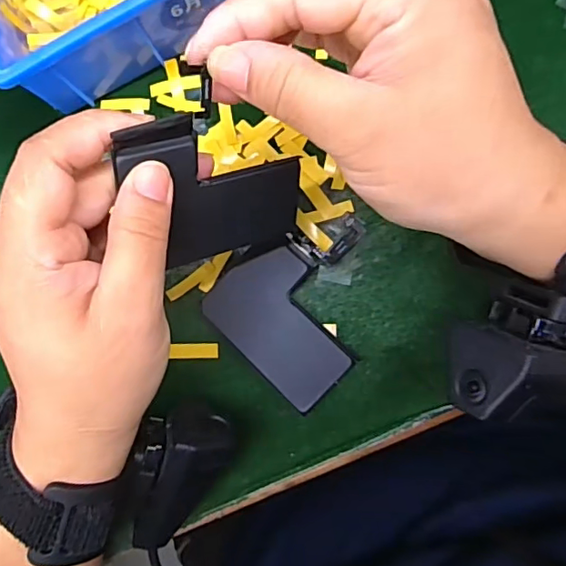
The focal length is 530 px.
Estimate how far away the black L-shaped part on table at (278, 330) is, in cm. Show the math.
Endpoints: (231, 267), (341, 378)
Actual span ≈ 7.7 cm
Span in pixels = √((341 − 231)² + (378 − 267)²) = 156 px
Depth = focal length × actual span / span in pixels = 530 × 7.7 / 156 = 26.2 cm
